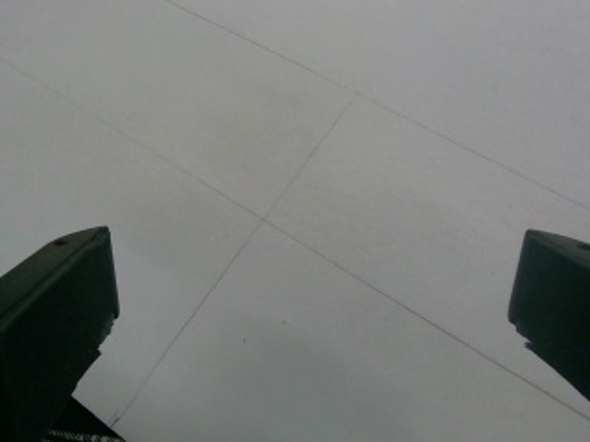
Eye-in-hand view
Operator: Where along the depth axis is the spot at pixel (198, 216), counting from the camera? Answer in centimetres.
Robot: 19.4 cm
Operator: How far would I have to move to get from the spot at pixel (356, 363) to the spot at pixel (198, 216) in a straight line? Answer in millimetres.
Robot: 99 mm
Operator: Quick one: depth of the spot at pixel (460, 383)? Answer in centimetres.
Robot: 17.1 cm
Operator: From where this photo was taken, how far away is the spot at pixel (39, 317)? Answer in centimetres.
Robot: 6.2 cm
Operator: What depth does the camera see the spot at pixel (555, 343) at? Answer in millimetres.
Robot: 82 mm
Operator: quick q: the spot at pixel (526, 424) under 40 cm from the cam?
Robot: Yep
